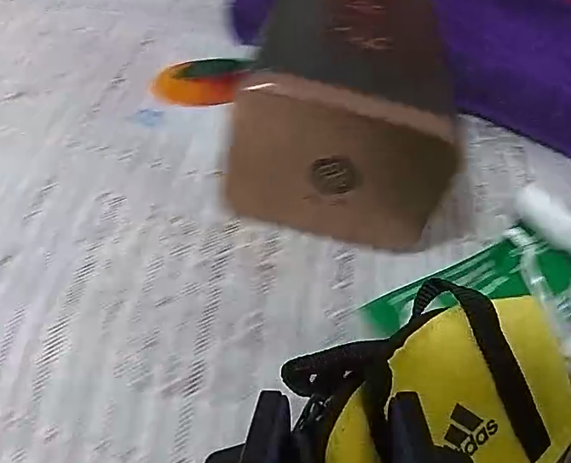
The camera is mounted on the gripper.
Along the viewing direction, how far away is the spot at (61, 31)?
27.1 centimeters
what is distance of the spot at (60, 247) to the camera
18.1 centimeters
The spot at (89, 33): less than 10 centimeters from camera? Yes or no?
No
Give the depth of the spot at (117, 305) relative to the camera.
17.0 centimeters
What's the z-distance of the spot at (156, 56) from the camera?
26.8 centimeters
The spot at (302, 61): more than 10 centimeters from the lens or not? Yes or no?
Yes
